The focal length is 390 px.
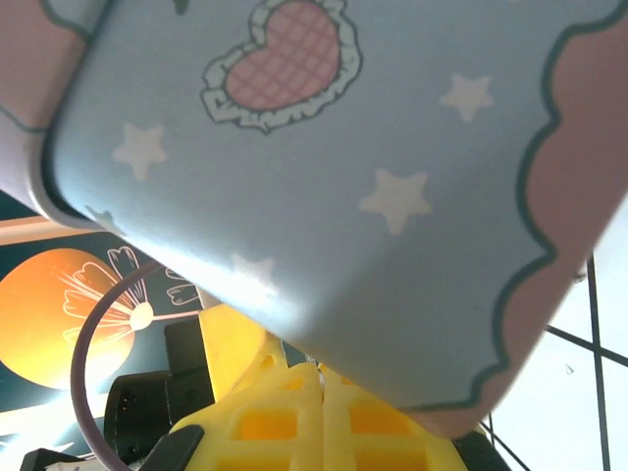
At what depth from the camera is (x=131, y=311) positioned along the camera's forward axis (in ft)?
2.358

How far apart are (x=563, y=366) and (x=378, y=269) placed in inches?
7.34

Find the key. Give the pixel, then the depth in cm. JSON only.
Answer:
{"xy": [320, 380], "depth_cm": 7.9}

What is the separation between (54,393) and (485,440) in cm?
86.6

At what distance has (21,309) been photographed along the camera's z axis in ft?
2.281

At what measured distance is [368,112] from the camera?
0.051m

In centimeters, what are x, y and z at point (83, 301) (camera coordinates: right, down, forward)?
(-42.2, 11.4, 70.6)

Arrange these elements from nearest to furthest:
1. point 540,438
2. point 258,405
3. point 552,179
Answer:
point 552,179 → point 258,405 → point 540,438

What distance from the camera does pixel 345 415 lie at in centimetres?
6.6

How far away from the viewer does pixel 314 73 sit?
0.168 feet

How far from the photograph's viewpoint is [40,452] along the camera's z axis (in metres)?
0.365

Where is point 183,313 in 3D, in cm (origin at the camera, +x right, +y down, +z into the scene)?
(-24.4, 13.9, 72.9)

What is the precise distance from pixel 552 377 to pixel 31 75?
9.35 inches

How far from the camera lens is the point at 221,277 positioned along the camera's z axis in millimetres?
56

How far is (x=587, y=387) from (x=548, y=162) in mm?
176

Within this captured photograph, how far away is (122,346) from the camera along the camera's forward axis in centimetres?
72.3

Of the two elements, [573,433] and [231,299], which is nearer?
[231,299]

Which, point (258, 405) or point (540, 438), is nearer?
point (258, 405)
